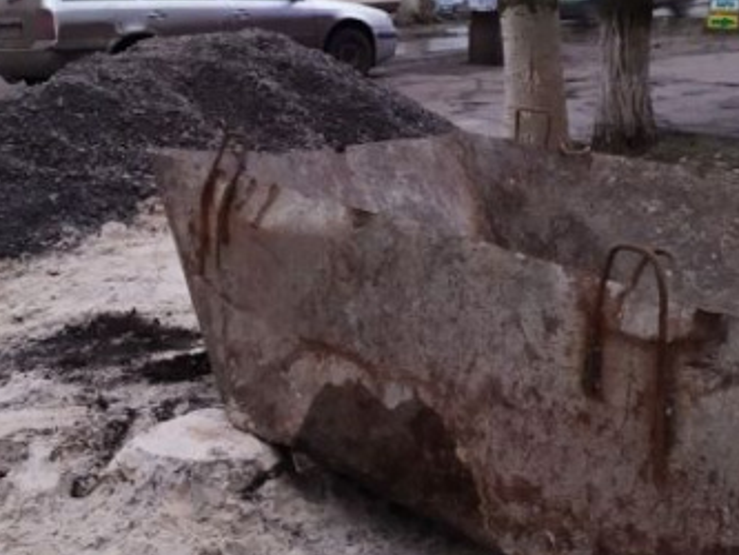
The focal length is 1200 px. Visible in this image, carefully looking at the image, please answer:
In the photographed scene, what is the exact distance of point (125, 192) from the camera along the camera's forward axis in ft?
27.5

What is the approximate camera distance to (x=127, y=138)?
902cm

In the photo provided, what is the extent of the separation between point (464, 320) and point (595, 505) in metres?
0.60

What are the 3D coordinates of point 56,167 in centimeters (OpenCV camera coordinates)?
(-220, -77, 848)

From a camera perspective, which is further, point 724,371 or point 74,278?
point 74,278

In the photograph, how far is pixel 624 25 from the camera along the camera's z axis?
32.2 ft

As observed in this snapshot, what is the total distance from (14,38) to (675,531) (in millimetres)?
13434

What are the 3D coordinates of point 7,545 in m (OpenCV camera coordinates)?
(-1.17, 0.87, 3.84)

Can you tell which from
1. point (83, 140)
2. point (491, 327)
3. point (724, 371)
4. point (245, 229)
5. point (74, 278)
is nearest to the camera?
point (724, 371)

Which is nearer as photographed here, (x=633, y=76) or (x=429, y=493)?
(x=429, y=493)

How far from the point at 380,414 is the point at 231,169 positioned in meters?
1.09

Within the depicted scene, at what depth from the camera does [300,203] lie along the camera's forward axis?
12.5 feet

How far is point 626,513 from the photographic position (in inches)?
115

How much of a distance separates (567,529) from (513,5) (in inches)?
249

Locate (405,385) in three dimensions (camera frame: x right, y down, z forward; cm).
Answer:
(10, 32, 351)

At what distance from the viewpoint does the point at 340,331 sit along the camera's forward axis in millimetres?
3726

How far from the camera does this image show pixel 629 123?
33.4 feet

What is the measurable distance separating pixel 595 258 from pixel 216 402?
1.63 m

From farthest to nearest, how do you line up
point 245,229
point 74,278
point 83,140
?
point 83,140, point 74,278, point 245,229

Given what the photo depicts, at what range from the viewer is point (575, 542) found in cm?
310

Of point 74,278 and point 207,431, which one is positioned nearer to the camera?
point 207,431

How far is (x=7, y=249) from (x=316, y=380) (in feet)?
13.7

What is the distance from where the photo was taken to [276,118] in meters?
9.72
